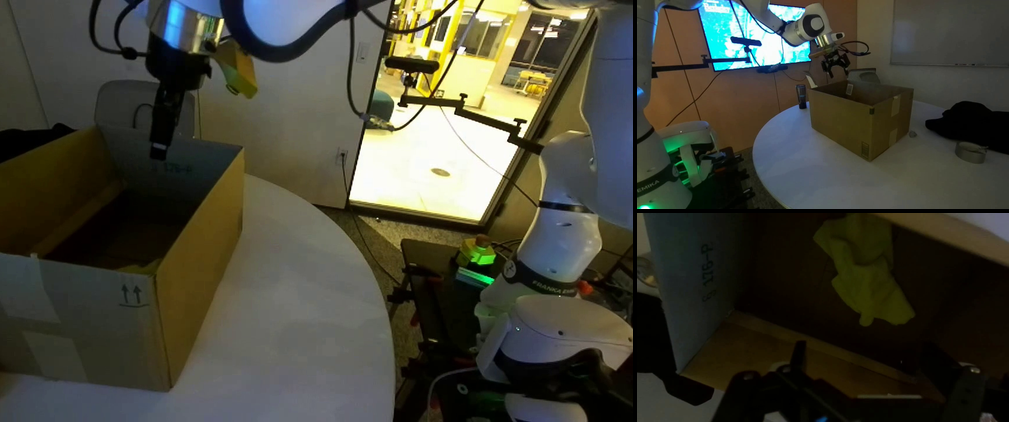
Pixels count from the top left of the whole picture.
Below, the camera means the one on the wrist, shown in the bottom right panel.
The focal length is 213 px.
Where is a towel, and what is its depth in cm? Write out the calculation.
Pixel: (869, 282)
Opposite edges: (831, 280), (893, 263)
Size in the image = √((893 - 831)² + (280 - 263)²) = 64 px
Actual size ≈ 13.9 cm
Distance = focal length · actual size / size in the image = 213 · 13.9 / 64 = 46.3 cm
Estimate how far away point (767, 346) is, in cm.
45.9
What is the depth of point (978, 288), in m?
0.40
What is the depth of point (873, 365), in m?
0.48
